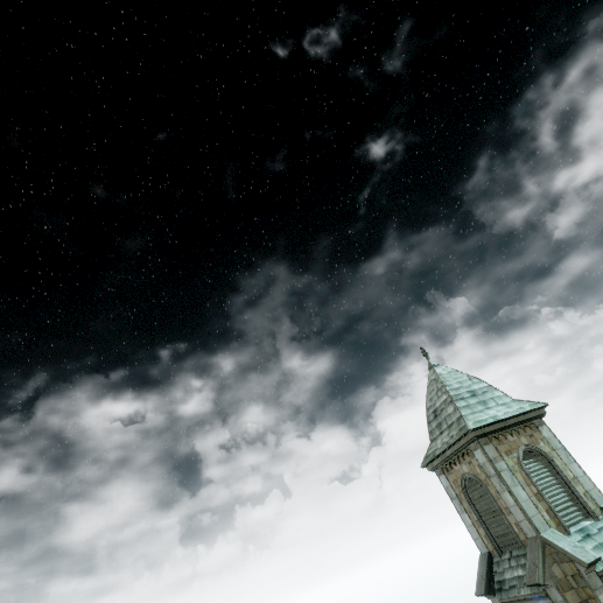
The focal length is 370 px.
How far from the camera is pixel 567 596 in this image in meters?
17.2

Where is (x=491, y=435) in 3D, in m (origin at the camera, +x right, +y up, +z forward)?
(10.33, -7.27, 21.31)

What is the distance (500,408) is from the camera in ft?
74.6

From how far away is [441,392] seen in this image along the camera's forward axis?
80.2ft

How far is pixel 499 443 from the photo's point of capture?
21.2 metres

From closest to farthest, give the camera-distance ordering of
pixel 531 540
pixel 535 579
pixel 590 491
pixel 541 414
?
1. pixel 535 579
2. pixel 531 540
3. pixel 590 491
4. pixel 541 414

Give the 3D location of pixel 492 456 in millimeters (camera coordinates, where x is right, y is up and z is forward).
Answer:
(10007, -8091, 20604)

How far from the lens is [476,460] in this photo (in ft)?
69.6

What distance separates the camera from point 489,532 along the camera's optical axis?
21312 millimetres

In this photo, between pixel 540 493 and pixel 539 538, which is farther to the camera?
pixel 540 493

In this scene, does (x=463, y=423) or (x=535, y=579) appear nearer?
(x=535, y=579)

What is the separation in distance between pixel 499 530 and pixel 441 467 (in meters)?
3.98

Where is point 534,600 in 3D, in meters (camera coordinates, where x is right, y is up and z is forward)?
(10.51, -13.40, 18.32)

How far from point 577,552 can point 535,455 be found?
15.6 ft

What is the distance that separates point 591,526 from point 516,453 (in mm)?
3894

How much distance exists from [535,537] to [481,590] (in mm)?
4592

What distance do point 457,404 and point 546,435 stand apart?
4661 mm

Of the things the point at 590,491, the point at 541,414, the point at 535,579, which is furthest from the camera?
the point at 541,414

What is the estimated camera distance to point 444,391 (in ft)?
79.1

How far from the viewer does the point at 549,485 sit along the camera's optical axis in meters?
20.2

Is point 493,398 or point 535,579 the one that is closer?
point 535,579

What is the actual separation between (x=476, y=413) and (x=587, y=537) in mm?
6486

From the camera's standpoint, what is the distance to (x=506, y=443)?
2123 cm
